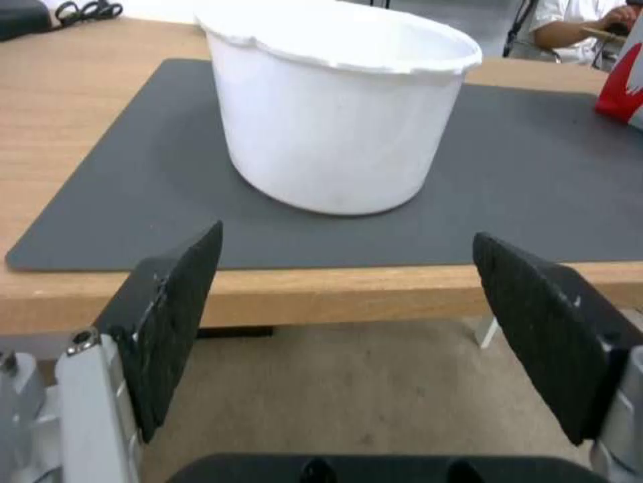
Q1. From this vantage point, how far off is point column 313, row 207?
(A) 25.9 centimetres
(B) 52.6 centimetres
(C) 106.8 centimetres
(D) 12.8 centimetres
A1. A

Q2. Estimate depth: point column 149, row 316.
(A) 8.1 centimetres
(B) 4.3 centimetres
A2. A

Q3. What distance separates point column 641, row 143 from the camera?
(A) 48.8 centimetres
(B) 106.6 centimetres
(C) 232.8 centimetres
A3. A

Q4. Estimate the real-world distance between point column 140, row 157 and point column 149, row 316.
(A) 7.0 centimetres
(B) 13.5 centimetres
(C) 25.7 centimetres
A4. C

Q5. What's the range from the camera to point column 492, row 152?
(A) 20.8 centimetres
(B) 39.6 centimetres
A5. B

